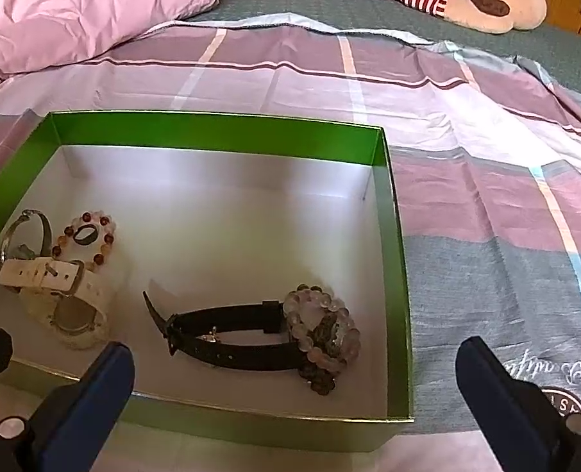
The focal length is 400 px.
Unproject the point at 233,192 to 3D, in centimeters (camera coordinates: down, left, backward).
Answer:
(-3.5, 4.6, -31.5)

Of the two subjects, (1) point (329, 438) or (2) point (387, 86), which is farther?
(2) point (387, 86)

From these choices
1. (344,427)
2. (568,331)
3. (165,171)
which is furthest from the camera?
(165,171)

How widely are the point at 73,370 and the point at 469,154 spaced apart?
1.314 feet

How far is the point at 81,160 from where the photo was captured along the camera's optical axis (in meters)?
0.307

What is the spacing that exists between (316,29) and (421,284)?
469 mm

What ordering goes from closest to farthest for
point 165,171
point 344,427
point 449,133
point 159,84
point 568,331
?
point 344,427, point 568,331, point 165,171, point 449,133, point 159,84

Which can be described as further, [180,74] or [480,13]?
[480,13]

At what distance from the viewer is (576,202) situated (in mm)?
335

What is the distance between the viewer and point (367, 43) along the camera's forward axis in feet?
1.837

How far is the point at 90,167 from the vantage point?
0.312 meters

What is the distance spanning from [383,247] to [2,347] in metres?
0.208

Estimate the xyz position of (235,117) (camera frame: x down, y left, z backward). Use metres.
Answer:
(-0.084, 0.040, -0.271)

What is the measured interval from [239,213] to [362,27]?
50.1 centimetres

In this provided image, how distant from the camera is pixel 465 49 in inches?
21.32

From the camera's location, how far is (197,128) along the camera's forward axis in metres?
0.279

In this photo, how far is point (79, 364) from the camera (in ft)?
0.700

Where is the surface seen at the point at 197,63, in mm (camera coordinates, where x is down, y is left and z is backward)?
(-234, 127, -492)

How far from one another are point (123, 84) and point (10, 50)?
190 mm

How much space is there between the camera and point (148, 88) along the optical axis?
43.9 cm

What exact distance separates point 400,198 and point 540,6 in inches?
33.69

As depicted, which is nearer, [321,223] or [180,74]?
[321,223]

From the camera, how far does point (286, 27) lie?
562 millimetres
